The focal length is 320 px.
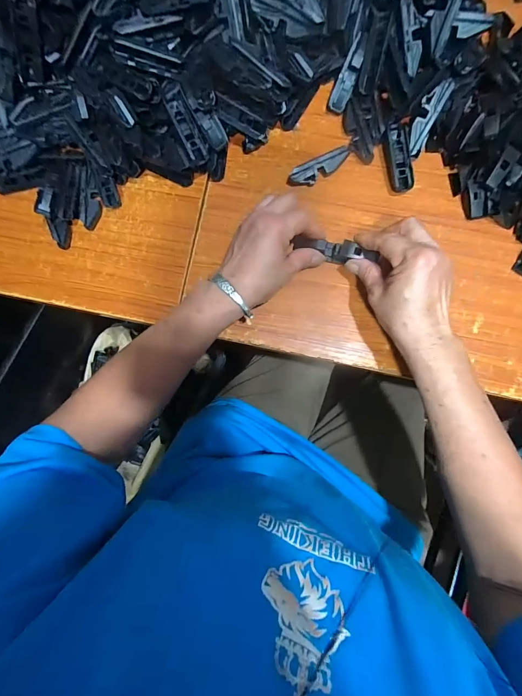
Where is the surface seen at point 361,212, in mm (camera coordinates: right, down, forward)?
(118, -160, 383)

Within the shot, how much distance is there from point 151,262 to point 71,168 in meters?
0.150

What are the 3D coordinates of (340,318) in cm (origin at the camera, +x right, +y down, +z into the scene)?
(9.1, -3.4, 37.3)

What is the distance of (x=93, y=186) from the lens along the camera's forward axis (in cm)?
38.9

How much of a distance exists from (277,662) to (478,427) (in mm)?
230

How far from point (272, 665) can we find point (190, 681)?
1.74 inches

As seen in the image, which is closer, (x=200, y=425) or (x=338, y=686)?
(x=338, y=686)

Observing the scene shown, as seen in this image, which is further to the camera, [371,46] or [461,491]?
[371,46]

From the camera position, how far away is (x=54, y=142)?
0.385m

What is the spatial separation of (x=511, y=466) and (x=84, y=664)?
326 millimetres

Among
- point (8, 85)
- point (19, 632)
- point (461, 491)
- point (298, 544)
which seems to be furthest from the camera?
point (8, 85)

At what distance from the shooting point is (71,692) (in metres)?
0.149

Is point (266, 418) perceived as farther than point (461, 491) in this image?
Yes

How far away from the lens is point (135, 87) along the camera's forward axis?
33.1 cm

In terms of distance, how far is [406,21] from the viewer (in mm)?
339

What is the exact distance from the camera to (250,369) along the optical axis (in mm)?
492

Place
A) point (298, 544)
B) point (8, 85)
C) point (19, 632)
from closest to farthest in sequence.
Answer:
point (19, 632), point (298, 544), point (8, 85)

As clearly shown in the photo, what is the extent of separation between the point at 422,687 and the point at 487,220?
42.0 centimetres

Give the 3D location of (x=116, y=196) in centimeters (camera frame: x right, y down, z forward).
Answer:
(-17.3, -18.1, 38.7)

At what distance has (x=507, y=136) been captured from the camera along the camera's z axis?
344 millimetres

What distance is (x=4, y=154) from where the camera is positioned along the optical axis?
376 millimetres

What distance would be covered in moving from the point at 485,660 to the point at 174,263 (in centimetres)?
43.3

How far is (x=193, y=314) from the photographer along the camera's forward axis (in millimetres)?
310
